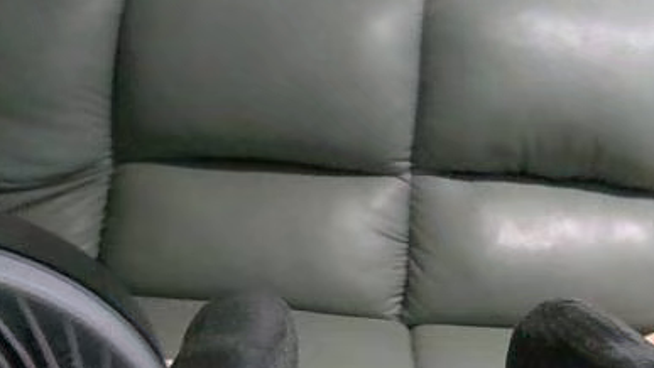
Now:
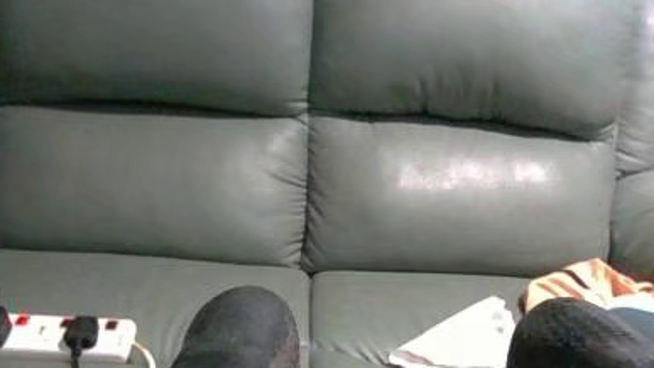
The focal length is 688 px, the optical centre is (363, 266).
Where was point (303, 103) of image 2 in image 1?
[406, 163]
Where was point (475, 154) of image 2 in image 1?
[574, 213]
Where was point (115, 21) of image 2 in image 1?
[236, 86]
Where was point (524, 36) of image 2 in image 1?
[625, 99]
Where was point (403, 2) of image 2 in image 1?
[506, 68]
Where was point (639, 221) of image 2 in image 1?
out of view
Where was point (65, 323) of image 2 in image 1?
out of view
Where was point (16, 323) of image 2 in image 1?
hidden
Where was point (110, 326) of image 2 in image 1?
out of view
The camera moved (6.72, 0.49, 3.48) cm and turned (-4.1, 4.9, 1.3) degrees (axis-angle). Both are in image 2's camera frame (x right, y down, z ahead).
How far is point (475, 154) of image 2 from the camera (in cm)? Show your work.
Same point in image 1: (574, 213)
Lens distortion: small
With the camera's turn undone = (574, 213) rotated by (4.1, -4.9, -1.3) degrees = (511, 161)
Parallax in x = 511 - 475 = 36 px
Pixels from centre = 511 - 363 = 148 px
Depth = (focal length * move right - pixels from centre * move ahead) / parallax = (688 * 6.72 - 148 * 3.48) / 36 = (4623.36 - 515.04) / 36 = 4108.32 / 36 = 114.1 cm
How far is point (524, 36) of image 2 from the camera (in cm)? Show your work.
Same point in image 1: (625, 99)
Lens distortion: small
With the camera's turn undone = (625, 99) rotated by (4.1, -4.9, -1.3) degrees = (560, 46)
Parallax in x = 560 - 524 = 36 px
Pixels from centre = 560 - 363 = 197 px
Depth = (focal length * move right - pixels from centre * move ahead) / parallax = (688 * 6.72 - 197 * 3.48) / 36 = (4623.36 - 685.56) / 36 = 3937.8 / 36 = 109.4 cm
